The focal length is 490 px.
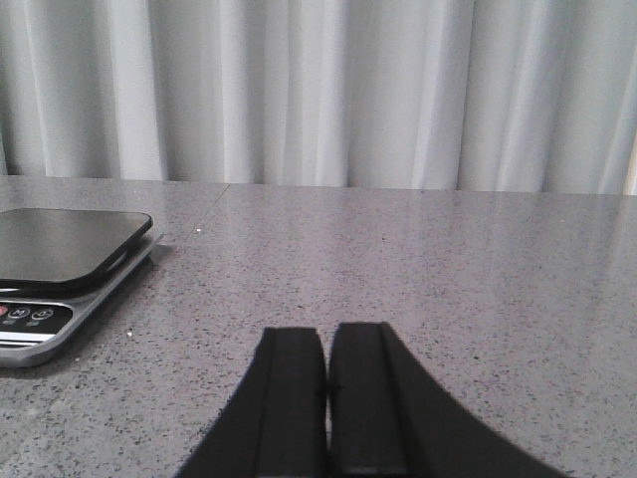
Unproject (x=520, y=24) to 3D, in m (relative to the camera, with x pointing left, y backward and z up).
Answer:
(-0.269, -0.650, 0.267)

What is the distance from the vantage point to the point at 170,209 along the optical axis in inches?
23.57

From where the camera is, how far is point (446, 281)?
0.42 metres

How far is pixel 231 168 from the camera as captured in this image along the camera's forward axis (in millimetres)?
732

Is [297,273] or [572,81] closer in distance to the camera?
[297,273]

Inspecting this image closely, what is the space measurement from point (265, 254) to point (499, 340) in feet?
0.73

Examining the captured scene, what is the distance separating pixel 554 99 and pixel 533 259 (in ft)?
1.04

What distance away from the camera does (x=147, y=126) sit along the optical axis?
0.71 m

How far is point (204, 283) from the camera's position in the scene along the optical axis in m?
0.40

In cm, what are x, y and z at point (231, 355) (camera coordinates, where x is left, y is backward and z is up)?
(5.3, -30.7, -8.0)

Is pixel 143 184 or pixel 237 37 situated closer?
pixel 237 37

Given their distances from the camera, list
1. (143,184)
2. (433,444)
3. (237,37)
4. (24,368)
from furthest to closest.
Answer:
1. (143,184)
2. (237,37)
3. (24,368)
4. (433,444)

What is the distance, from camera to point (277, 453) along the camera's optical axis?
2.66 inches

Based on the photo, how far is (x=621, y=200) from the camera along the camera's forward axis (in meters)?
0.67

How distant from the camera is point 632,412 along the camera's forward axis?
0.27 metres

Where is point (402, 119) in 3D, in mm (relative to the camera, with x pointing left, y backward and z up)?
(-125, -705, 156)

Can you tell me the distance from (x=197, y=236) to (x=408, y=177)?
0.35 m

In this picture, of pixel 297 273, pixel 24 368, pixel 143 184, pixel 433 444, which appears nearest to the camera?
pixel 433 444

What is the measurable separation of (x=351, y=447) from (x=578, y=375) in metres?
0.28

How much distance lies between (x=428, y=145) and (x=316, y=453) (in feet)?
2.21

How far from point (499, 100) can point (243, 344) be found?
1.774 feet

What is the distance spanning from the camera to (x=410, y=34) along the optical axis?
2.179 feet

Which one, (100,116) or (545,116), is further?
(100,116)
